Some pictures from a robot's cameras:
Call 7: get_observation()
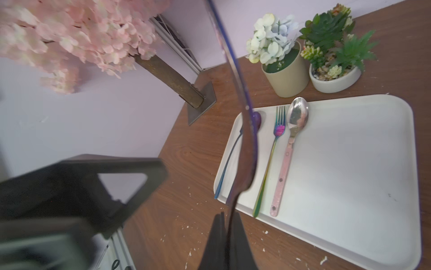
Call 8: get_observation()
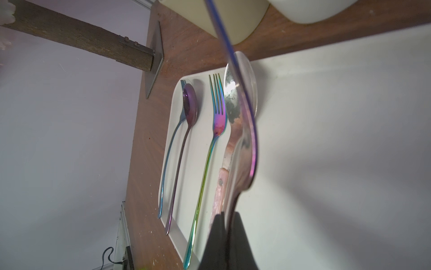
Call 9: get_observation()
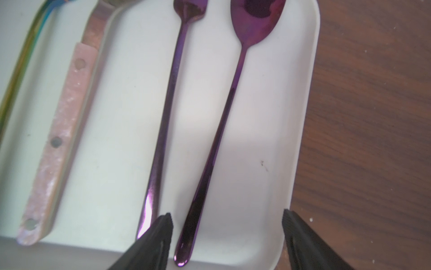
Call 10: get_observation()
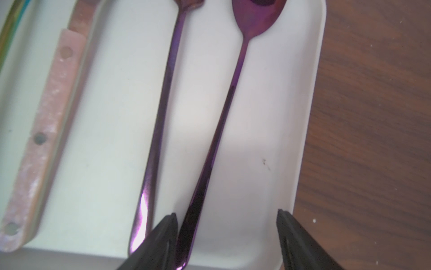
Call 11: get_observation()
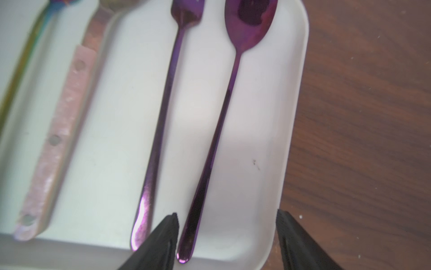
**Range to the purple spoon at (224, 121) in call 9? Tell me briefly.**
About 0.112 m.

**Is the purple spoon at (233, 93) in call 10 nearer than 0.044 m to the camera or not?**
no

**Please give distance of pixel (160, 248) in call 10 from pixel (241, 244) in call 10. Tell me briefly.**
Estimated: 0.055 m.

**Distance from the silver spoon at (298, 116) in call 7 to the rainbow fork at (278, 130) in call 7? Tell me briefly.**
The distance is about 0.045 m.

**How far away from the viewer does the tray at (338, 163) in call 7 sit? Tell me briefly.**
0.233 m.

